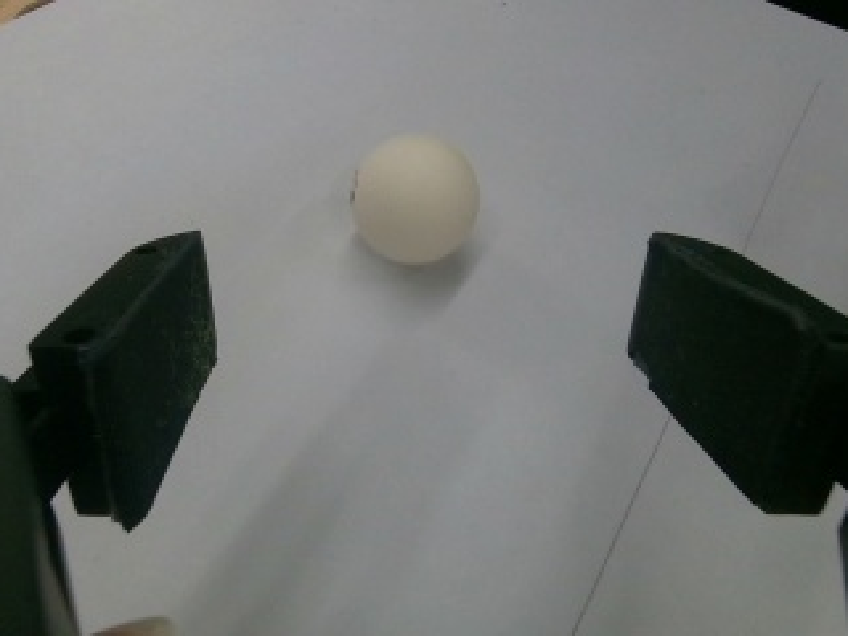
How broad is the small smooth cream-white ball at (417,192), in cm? Roughly 3.7 cm.
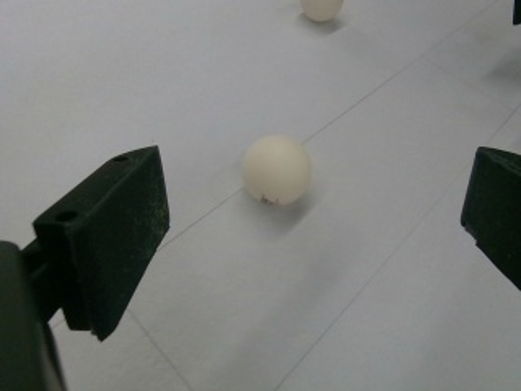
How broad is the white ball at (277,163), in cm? Roughly 3.6 cm.
